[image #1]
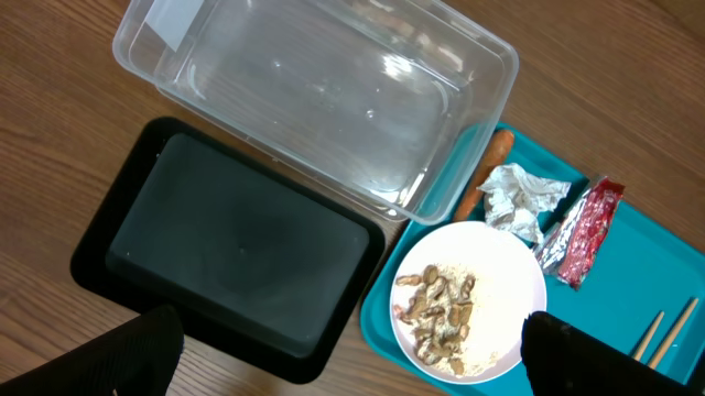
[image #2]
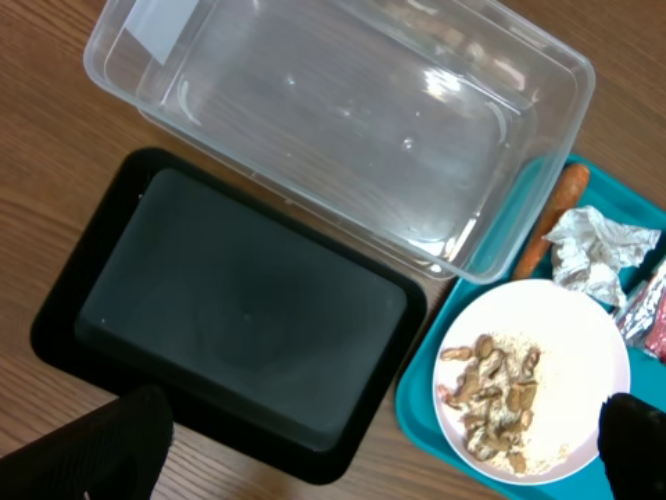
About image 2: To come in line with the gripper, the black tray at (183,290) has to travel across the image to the right.
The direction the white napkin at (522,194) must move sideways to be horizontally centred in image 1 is left.
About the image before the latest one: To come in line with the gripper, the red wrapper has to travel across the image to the left.
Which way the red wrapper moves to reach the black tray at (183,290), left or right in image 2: left.
